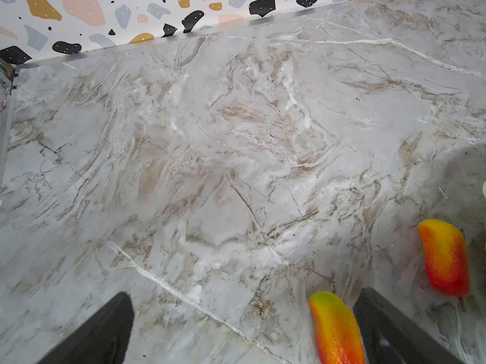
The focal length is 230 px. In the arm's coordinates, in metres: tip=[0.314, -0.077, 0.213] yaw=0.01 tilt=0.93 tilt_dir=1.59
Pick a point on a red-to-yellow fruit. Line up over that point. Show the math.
Red-to-yellow fruit: pixel (445, 251)
Spot straight below the gripper: (245, 298)
Gap right in the picture ≈ 0.227 m
Gap up in the picture ≈ 0.043 m
Picture right, in the arm's axes = (cos(yaw), sin(yaw)) = (cos(0.01), sin(0.01)) = (1.000, 0.010)
Picture up, in the arm's axes = (-sin(yaw), cos(yaw)) = (-0.010, 1.000)
Move = gap right * picture right + gap up * picture up = 0.227 * (1.000, 0.010) + 0.043 * (-0.010, 1.000) = (0.227, 0.045) m
Goal = tip + move = (0.314, -0.077) + (0.227, 0.045) = (0.541, -0.032) m
Distance to move = sqrt(0.227^2 + 0.045^2) = 0.231 m
Lined up before moving (within 0.02 m)? 0.231 >= 0.02, so no
